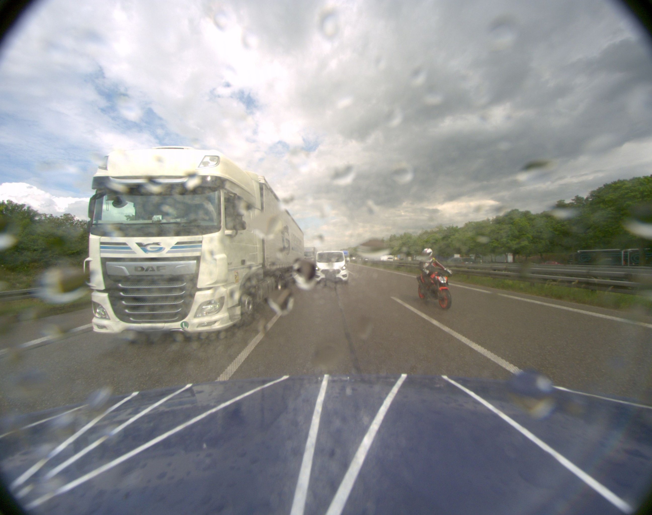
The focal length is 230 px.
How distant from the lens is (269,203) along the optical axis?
25.2 ft

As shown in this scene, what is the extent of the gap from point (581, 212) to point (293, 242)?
48.4 metres

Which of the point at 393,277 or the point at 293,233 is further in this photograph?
the point at 393,277

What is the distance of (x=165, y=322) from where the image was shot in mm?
3960

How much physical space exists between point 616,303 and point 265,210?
387 inches

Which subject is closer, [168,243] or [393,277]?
[168,243]

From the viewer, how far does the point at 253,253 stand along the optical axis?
19.4 ft

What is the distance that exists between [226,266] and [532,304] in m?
8.81

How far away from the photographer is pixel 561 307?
6845 millimetres

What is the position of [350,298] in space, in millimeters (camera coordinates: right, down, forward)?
(922, 1508, 8963)

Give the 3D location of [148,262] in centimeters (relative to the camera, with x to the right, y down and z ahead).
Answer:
(-307, 5, 392)

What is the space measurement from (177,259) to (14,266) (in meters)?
17.0

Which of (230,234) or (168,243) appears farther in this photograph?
(230,234)

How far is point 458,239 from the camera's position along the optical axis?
62899 mm

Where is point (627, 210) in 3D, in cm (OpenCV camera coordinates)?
(3957, -658, 3015)

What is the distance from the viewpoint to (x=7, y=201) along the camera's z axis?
572 inches

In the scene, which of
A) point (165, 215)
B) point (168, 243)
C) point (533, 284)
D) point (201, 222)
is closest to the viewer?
point (168, 243)

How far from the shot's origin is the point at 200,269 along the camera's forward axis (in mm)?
4500

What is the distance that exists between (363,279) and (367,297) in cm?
699

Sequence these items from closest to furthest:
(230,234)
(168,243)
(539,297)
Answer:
(168,243)
(230,234)
(539,297)

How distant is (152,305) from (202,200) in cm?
201

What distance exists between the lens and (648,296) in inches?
214

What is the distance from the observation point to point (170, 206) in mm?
4144
